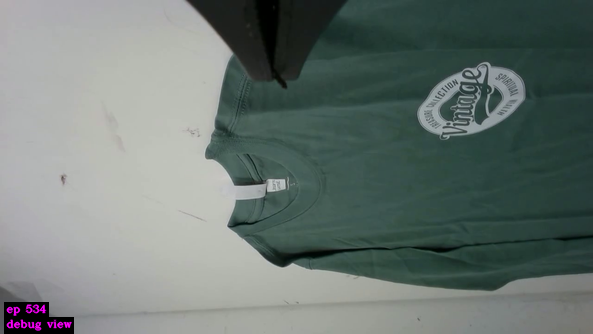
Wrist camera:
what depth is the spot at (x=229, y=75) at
That's 35.6 centimetres.
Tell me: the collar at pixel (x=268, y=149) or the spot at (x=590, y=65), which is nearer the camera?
The spot at (x=590, y=65) is closer.
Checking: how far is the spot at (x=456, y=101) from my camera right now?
The camera is 36.7 centimetres from the spot at (x=456, y=101).
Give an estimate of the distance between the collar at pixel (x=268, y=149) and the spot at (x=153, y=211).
About 20.7 centimetres apart.
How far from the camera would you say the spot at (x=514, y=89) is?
That's 35.6 centimetres.
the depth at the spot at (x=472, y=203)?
Around 51.4 centimetres.
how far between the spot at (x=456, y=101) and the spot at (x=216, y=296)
I'd say 61.3 centimetres.
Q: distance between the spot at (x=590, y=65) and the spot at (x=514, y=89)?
Looks like 5.6 centimetres.
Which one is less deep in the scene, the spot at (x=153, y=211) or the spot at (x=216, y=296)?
The spot at (x=153, y=211) sits closer.
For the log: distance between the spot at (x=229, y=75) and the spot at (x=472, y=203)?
34.0 centimetres
